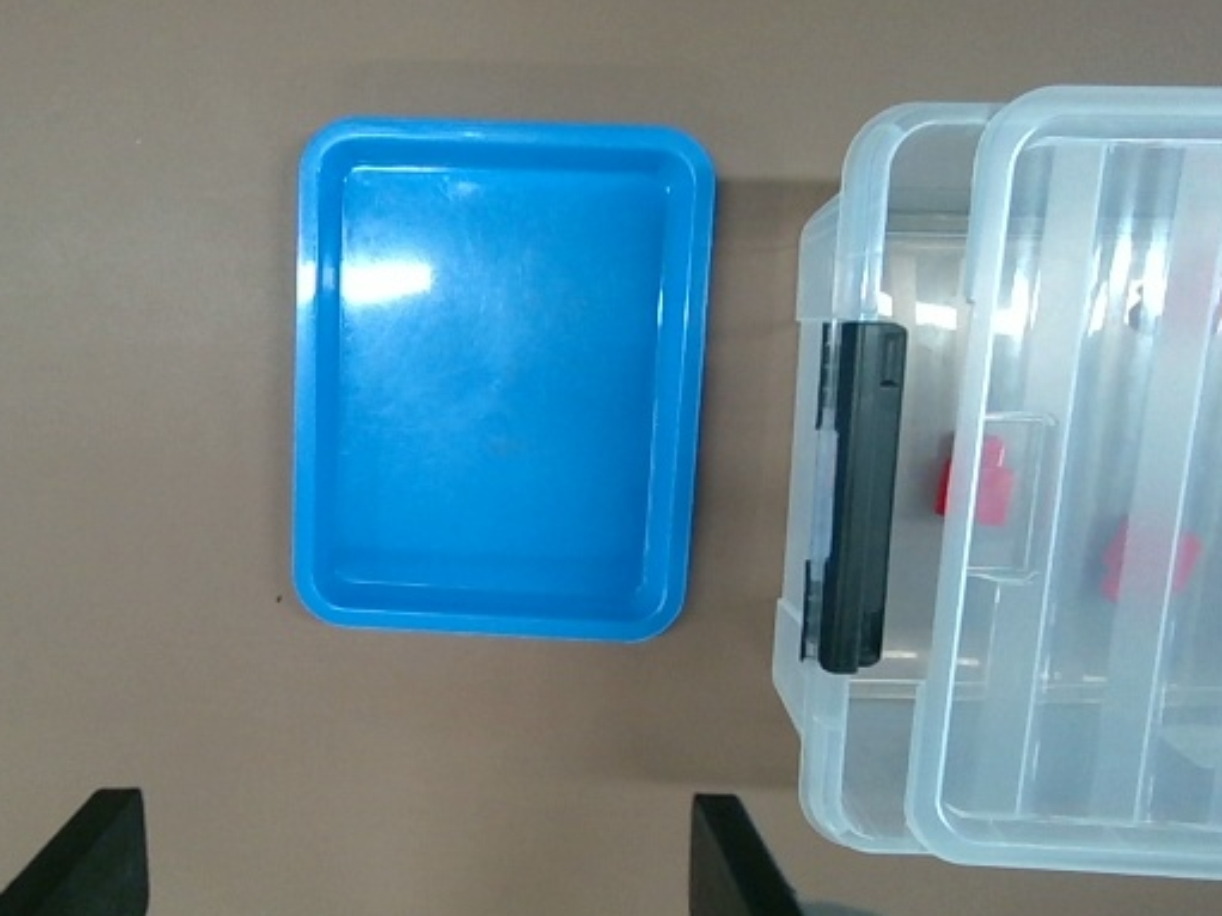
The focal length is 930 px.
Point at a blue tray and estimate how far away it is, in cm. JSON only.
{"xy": [503, 278], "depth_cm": 61.9}
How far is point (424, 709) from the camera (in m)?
0.668
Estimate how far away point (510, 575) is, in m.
0.648
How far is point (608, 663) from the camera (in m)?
0.657
